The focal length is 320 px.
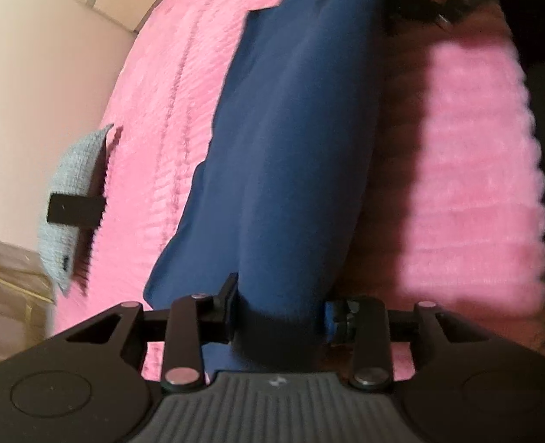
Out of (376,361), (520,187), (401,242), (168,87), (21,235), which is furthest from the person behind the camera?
(21,235)

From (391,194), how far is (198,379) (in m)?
0.144

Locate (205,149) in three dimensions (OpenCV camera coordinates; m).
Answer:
(-0.076, -0.081, 0.356)

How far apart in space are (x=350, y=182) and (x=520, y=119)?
0.102m

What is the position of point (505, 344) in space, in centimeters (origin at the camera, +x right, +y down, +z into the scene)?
(5.8, 3.2, 6.1)

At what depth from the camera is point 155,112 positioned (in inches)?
22.63

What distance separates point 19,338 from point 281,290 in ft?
6.426

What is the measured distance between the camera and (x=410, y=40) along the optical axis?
7.00 inches

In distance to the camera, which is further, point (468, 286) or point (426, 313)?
point (468, 286)

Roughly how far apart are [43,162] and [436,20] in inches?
56.28

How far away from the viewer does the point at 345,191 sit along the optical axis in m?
0.126

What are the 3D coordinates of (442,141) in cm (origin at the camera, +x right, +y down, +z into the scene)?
(9.2, -4.2, 15.2)

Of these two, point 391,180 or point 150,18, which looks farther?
point 150,18

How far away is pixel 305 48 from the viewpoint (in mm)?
131

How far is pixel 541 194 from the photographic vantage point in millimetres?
113

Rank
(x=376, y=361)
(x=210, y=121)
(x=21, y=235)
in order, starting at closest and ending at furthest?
(x=376, y=361) → (x=210, y=121) → (x=21, y=235)

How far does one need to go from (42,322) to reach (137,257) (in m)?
1.535

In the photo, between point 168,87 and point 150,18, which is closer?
point 168,87

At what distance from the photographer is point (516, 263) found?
0.372ft

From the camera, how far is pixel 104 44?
4.052 ft

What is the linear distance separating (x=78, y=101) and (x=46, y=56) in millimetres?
283

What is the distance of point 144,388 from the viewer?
5.6 cm

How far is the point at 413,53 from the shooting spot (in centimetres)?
17.4
